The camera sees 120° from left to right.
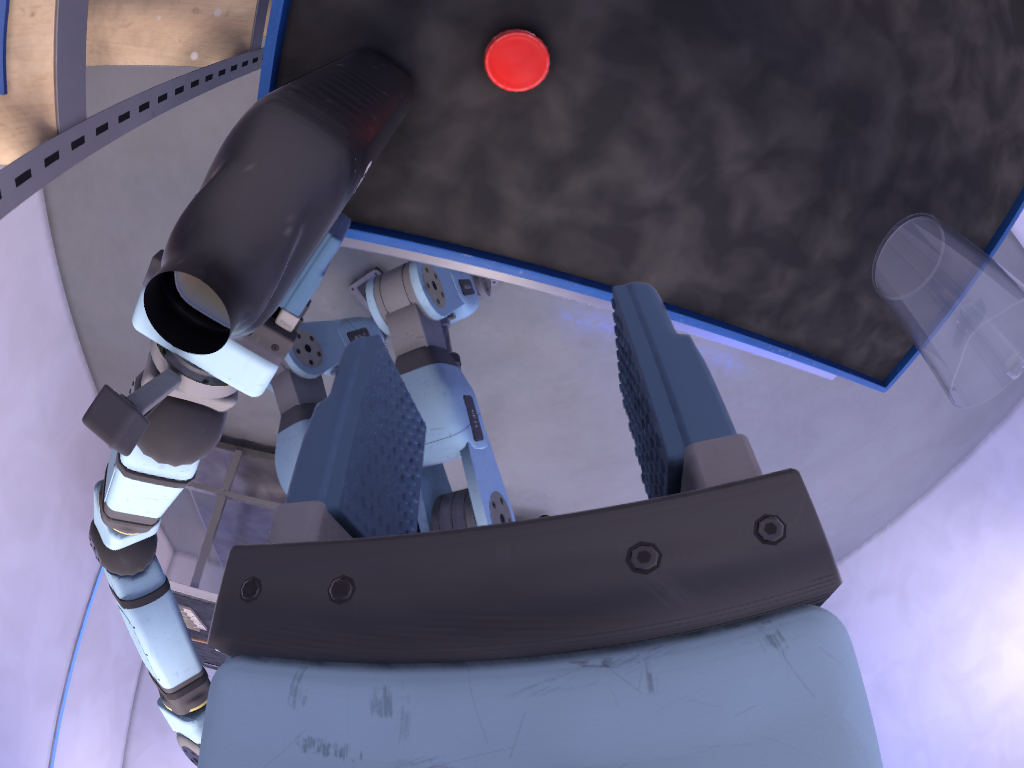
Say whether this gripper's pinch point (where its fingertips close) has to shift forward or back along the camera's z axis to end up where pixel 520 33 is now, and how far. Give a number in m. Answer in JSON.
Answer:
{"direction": "forward", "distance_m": 0.098}

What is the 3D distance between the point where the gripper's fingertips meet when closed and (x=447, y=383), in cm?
70.3

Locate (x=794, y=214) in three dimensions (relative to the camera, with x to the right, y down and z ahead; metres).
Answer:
(0.227, -0.136, 0.333)

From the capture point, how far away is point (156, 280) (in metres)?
0.133

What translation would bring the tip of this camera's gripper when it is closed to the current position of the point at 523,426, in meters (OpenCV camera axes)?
(0.047, 0.176, 1.832)

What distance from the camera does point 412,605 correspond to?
61 mm

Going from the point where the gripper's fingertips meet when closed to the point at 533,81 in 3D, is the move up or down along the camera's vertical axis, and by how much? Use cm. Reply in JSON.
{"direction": "up", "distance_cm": 17.3}

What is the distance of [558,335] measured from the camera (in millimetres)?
1643

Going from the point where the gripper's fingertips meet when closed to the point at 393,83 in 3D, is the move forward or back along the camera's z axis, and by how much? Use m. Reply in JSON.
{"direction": "forward", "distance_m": 0.094}

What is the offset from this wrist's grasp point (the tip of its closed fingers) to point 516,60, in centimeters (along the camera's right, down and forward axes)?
(0.4, -18.2, 11.0)

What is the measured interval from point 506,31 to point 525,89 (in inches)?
1.56

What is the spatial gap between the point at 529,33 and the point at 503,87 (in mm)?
37

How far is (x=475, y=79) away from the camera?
0.267 meters

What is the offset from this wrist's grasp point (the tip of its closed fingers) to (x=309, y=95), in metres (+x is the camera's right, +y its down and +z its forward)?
(-0.074, -0.102, 0.018)

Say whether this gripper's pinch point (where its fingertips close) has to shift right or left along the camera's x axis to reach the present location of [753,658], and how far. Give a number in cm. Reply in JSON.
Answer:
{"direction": "right", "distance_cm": 2.9}

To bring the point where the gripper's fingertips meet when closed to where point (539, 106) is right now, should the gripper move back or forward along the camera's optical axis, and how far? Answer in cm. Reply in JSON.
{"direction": "forward", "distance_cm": 15.0}

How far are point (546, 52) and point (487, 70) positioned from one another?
3.6 centimetres

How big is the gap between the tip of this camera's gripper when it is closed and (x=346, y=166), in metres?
0.096

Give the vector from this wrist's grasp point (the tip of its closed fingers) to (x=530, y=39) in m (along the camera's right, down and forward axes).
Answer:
(0.012, -0.192, 0.101)

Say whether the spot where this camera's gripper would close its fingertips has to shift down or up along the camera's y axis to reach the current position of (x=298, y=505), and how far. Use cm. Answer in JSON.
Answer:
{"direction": "down", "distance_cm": 2.8}
